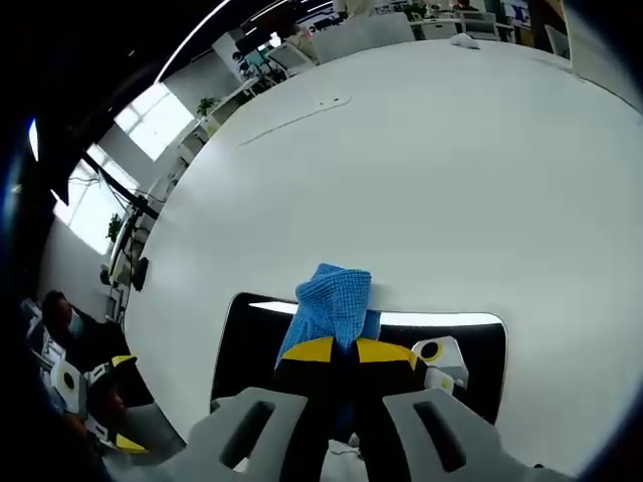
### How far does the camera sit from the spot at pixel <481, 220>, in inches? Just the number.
5.3

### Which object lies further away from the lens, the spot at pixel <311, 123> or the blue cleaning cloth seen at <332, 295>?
spot at pixel <311, 123>

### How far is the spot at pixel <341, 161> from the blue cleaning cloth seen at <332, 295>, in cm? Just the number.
18.0

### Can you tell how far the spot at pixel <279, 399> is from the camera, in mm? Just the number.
55

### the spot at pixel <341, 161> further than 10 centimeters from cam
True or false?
true

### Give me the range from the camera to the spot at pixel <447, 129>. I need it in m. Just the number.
0.196

